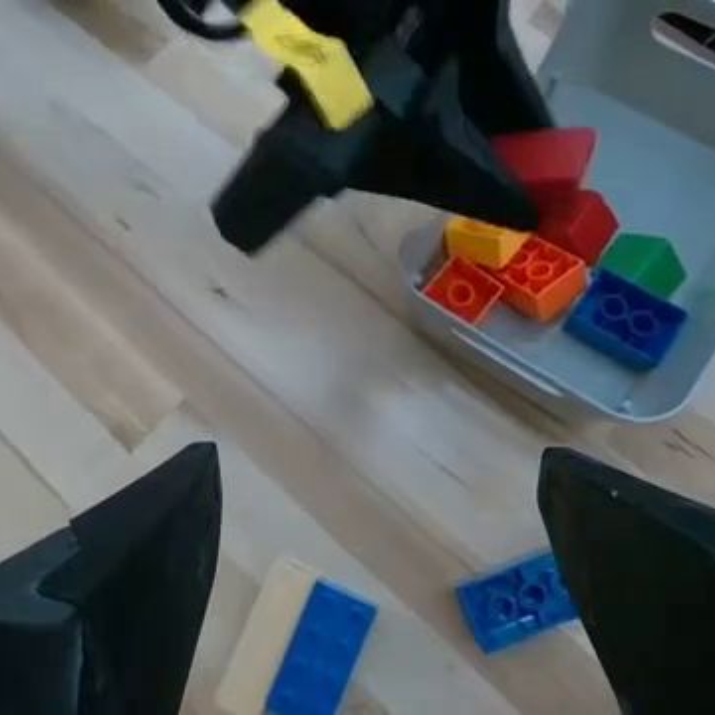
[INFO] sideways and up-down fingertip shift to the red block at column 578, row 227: right by 0.124 metres, then up by 0.003 metres
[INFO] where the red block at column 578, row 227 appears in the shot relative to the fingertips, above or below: above
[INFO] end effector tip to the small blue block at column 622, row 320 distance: 0.262 metres
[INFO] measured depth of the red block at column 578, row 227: 0.341 metres
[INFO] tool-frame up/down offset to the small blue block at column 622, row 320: down by 0.039 metres
